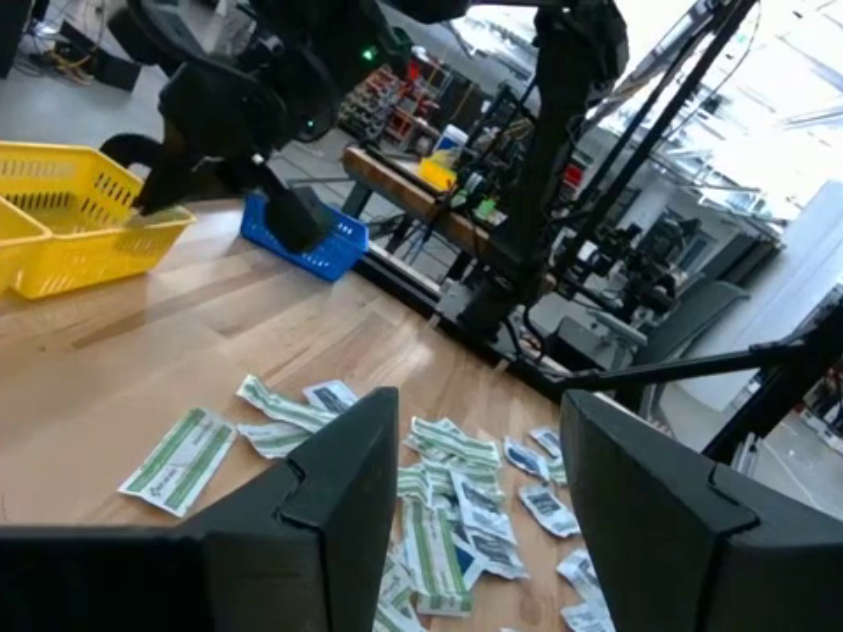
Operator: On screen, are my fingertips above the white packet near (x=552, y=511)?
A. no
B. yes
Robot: B. yes
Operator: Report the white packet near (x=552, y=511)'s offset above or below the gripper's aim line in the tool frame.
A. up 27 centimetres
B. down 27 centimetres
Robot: B. down 27 centimetres
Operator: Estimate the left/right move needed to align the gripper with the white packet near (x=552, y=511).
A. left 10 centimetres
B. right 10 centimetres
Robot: B. right 10 centimetres
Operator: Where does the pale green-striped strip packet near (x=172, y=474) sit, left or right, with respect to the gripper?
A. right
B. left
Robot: B. left
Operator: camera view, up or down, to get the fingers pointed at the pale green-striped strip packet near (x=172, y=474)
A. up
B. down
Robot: B. down
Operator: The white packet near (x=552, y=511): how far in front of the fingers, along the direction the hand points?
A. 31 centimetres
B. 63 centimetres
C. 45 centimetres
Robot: A. 31 centimetres
